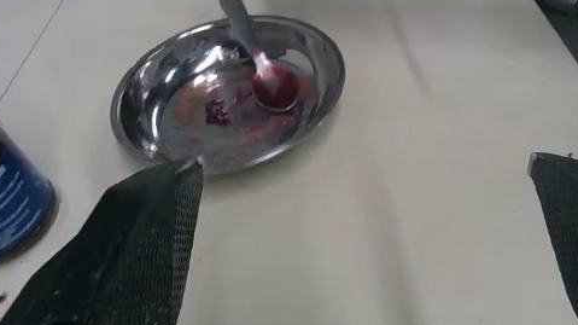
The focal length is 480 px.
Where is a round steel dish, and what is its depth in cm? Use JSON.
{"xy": [182, 104], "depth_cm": 30.3}
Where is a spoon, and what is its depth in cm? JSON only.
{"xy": [274, 83], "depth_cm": 30.0}
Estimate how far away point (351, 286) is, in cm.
21.2
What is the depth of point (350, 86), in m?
0.305
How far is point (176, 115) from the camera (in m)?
0.297
